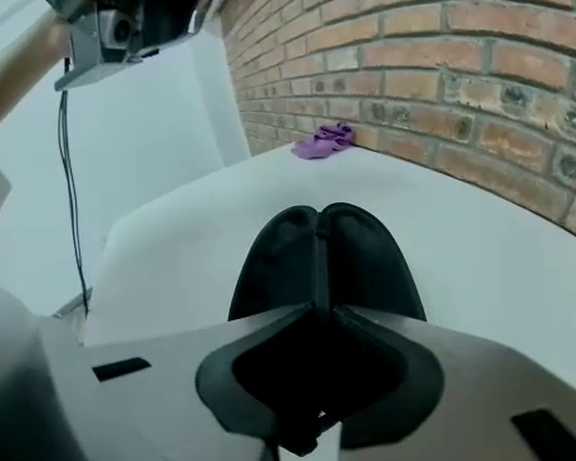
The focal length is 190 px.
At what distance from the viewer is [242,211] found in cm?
33.1

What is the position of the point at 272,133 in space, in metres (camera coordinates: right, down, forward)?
(-0.084, -0.460, 0.846)

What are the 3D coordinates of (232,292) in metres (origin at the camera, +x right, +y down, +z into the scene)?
(-0.064, 0.070, 0.214)

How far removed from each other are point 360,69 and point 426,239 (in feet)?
1.225

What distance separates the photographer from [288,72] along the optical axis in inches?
20.25

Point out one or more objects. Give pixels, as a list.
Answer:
- case (320,244)

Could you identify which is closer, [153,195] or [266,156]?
[266,156]

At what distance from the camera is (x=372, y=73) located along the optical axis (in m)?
0.285

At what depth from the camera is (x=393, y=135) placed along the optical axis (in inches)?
12.76

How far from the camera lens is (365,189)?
0.296m

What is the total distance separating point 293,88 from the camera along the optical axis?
0.537m

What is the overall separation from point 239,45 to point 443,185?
1106mm

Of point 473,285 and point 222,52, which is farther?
point 222,52

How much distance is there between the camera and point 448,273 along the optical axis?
0.513 ft

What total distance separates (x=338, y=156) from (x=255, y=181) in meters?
0.200

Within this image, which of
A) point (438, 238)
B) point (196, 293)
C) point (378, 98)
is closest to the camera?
point (438, 238)

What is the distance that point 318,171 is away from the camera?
37.7 cm

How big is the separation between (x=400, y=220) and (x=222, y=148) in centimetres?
133.1
